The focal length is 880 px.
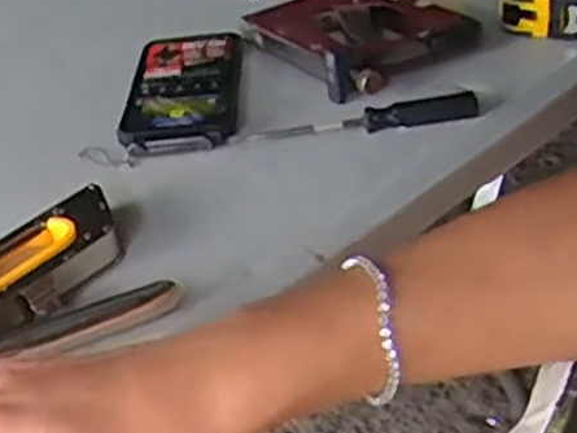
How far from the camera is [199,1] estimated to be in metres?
0.79

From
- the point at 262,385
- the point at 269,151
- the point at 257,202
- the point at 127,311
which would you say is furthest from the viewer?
the point at 269,151

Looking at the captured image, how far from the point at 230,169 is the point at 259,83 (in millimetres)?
126

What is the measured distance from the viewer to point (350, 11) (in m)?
0.67

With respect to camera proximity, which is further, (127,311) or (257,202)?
(257,202)

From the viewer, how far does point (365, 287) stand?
0.28 meters

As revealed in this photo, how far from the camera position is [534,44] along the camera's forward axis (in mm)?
644

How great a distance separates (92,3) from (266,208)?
0.42 meters

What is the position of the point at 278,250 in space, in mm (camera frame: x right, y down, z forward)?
(-6, 19, 474)

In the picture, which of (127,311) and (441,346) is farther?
(127,311)

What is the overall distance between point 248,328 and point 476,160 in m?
0.33

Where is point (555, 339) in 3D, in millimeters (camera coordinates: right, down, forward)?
(85, 39, 283)

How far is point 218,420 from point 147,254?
22.1cm

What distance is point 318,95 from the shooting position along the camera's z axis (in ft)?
2.03

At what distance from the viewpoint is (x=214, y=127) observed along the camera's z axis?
1.881ft

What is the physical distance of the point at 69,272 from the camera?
17.92 inches

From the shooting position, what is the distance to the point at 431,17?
2.151 ft

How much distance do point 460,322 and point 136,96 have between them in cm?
40.7

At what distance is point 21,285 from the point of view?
44.0 centimetres

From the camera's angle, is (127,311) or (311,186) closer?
(127,311)

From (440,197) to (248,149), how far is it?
0.410ft

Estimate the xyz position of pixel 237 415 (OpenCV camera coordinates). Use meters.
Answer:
(-0.015, 0.061, 0.267)

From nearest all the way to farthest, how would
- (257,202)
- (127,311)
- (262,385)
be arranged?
(262,385) → (127,311) → (257,202)
